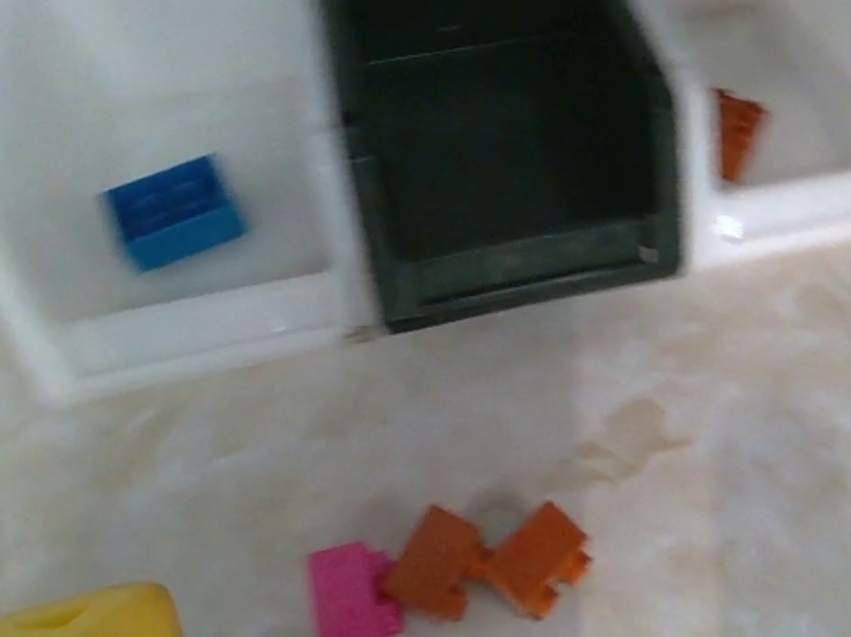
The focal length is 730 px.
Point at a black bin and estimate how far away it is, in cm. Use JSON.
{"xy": [509, 107], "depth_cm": 35.3}
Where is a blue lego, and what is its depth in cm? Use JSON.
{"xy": [177, 212], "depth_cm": 29.7}
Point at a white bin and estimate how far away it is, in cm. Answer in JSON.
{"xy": [144, 50], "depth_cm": 32.7}
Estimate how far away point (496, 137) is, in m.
0.34
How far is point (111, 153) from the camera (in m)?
0.33
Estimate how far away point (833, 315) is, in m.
0.31
